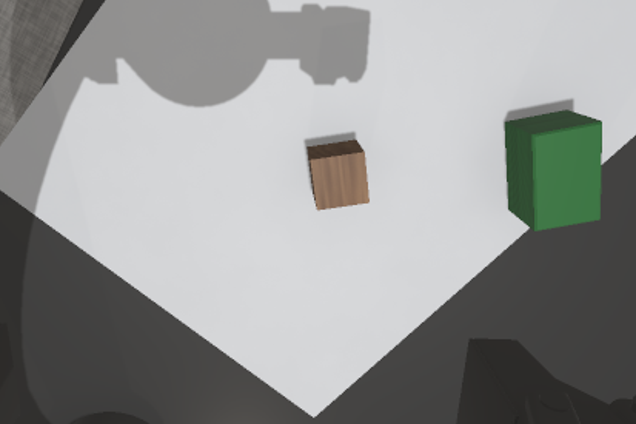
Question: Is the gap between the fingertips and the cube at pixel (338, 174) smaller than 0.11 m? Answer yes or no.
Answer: no

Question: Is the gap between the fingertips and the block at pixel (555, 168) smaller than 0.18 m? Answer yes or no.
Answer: no

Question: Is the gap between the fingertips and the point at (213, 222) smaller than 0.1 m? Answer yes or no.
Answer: no

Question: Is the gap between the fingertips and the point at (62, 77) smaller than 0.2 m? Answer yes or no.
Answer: no

